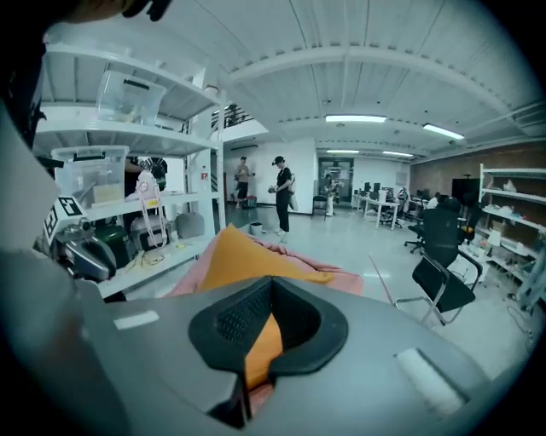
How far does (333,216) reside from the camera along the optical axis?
4280mm

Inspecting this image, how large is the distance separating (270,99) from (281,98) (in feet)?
0.729

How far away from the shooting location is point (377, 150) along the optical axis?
145.64 inches

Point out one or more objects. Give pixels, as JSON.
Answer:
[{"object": "cushion", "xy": [242, 255]}]

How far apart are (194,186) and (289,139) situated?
12.543 feet

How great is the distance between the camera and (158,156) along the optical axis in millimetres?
975

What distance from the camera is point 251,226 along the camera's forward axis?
271.4 centimetres

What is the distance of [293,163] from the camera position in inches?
168.16

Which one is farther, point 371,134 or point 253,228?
point 371,134

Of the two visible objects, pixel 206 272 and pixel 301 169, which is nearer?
pixel 206 272

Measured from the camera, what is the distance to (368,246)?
6.951 feet

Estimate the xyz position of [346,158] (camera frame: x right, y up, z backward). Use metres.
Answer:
(3.000, 2.188, -4.677)

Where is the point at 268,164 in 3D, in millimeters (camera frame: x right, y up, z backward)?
(-193, 1721, -4535)

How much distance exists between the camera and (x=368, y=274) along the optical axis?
1.383 m

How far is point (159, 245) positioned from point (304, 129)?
13.650 ft

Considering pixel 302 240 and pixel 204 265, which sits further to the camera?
pixel 302 240

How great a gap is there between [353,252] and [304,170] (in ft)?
10.142

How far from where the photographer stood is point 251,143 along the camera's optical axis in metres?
4.470
